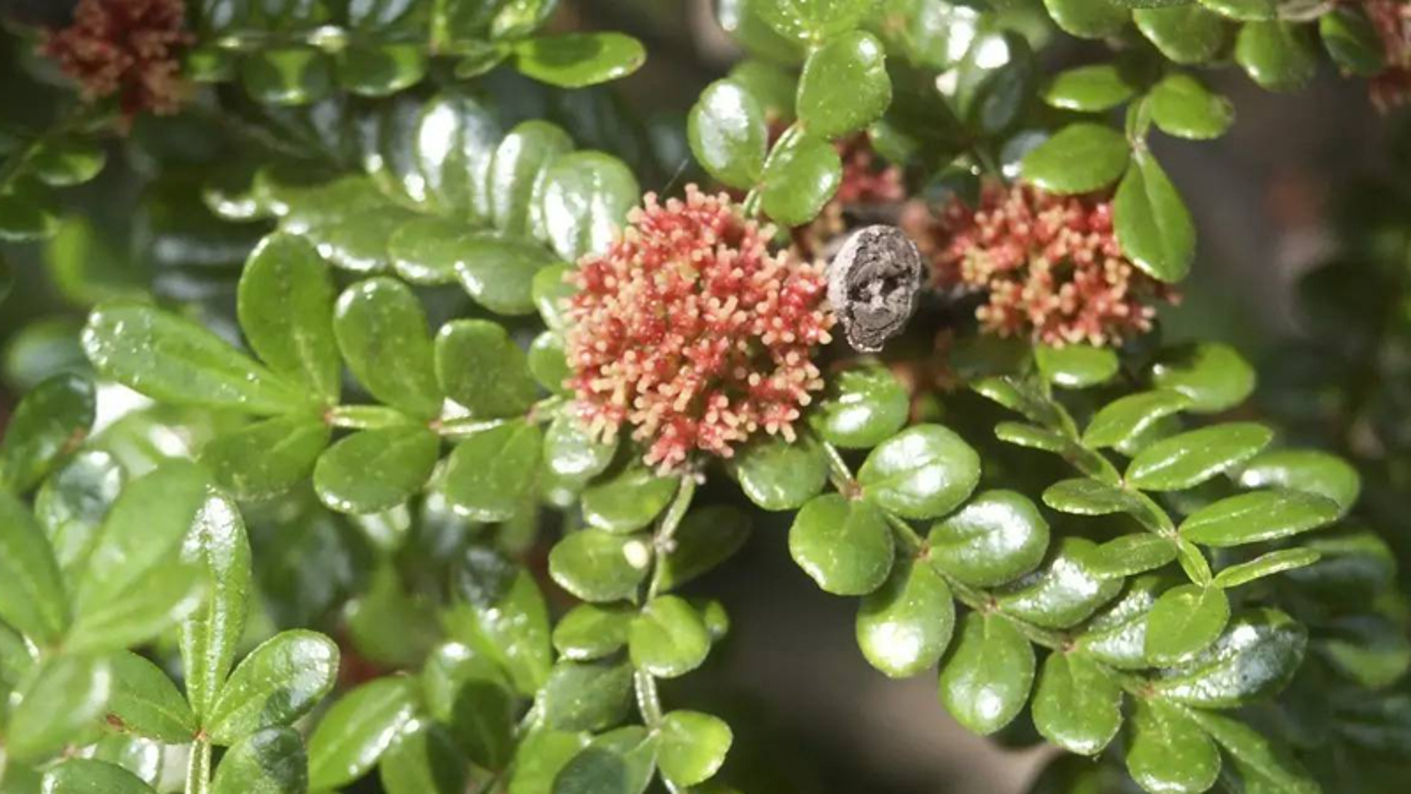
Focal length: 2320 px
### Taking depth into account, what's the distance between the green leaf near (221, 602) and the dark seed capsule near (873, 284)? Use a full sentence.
Measured in 3D, the distance from the green leaf near (221, 602) to the dark seed capsule near (873, 284) is 1.9 in.

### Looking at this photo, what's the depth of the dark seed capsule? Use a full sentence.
The range from the camera to the dark seed capsule is 6.3 in.

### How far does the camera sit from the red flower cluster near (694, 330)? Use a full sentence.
The red flower cluster near (694, 330) sits 6.3 in from the camera.

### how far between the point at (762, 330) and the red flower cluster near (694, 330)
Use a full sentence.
Measured in 3D, the distance from the point at (762, 330) to the red flower cluster near (694, 330) is 0.2 in.

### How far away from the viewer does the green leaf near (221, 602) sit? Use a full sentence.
The image puts the green leaf near (221, 602) at a depth of 6.1 in.

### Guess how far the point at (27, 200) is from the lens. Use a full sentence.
The estimated depth of the point at (27, 200) from the camera is 6.8 in.

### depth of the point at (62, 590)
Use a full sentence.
The camera sees the point at (62, 590) at a depth of 5.2 in.

